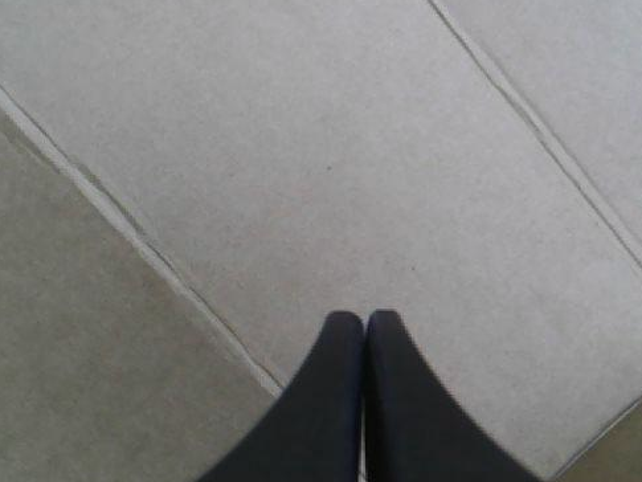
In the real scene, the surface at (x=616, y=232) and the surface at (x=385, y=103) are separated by 74 millimeters, point to point.
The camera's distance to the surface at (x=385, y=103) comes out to 174 millimeters.
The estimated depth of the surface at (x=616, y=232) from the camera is 181 millimeters.
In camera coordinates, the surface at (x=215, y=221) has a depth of 183 millimeters.
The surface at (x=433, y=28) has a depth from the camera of 168 millimeters.
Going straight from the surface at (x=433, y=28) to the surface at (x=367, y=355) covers 101 millimeters.
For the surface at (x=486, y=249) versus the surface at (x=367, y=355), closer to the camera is the surface at (x=367, y=355).
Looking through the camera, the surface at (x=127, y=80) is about 175 millimeters away.
